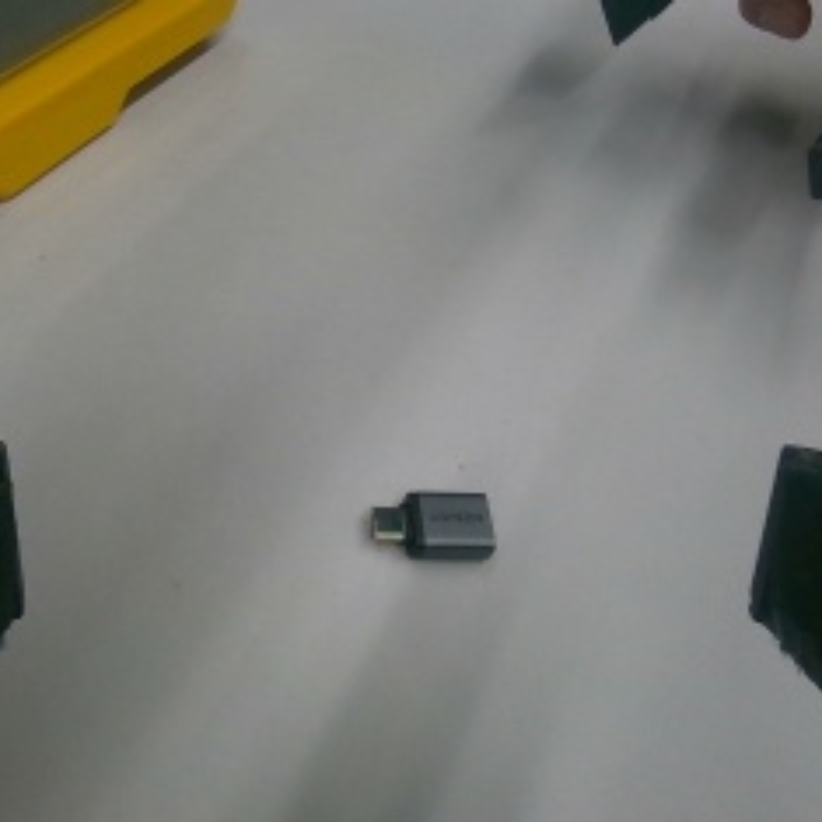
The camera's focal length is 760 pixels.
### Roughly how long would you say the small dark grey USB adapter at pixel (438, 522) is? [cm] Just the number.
2.7

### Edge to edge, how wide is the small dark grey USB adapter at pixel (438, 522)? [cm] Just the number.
1.4

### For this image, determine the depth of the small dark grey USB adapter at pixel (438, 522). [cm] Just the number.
16.9

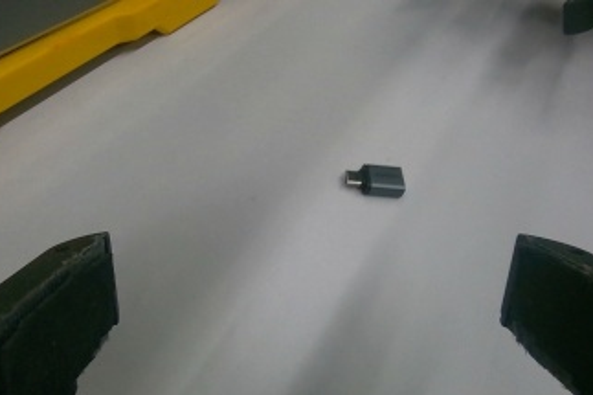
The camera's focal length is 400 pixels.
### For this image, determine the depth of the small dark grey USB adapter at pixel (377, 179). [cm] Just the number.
18.3

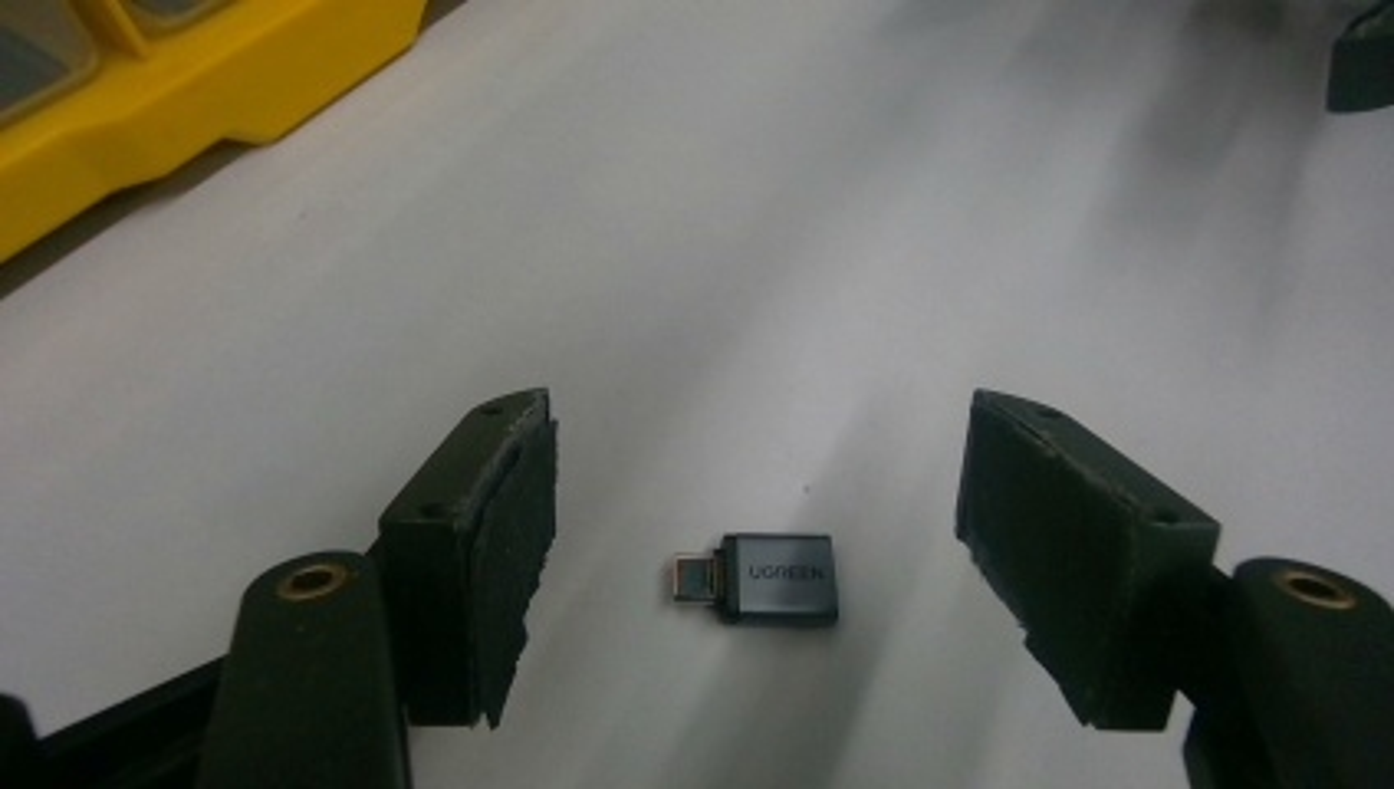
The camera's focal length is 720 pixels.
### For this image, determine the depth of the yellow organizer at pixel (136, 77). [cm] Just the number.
14.3

